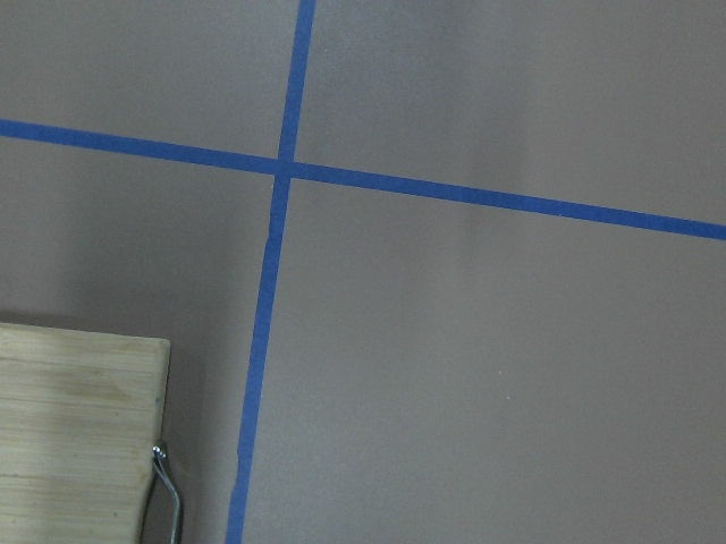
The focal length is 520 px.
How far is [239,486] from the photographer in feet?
1.084

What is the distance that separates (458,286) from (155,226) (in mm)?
197

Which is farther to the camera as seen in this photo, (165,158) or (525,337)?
(525,337)

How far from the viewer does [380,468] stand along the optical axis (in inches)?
13.35

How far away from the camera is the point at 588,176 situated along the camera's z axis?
13.89 inches

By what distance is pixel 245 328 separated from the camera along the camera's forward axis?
332 millimetres

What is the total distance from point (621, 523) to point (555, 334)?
136 mm

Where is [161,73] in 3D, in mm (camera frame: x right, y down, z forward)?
(-127, -124, 328)

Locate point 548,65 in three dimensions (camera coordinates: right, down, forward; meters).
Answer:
(0.123, -0.137, 0.351)

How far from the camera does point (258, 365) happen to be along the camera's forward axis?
332 mm

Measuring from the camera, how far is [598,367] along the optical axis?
0.353 metres

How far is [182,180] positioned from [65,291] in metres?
0.099

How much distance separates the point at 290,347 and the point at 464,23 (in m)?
0.241

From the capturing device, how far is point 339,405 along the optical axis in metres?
0.337

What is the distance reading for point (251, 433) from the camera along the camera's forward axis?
0.331m

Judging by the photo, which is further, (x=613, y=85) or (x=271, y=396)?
(x=613, y=85)

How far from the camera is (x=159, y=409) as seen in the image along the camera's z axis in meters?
0.312

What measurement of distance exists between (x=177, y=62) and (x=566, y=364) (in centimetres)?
31.9

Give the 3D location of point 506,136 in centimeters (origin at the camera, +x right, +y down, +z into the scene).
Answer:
(9.4, -8.9, 34.8)

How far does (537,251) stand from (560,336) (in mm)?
59
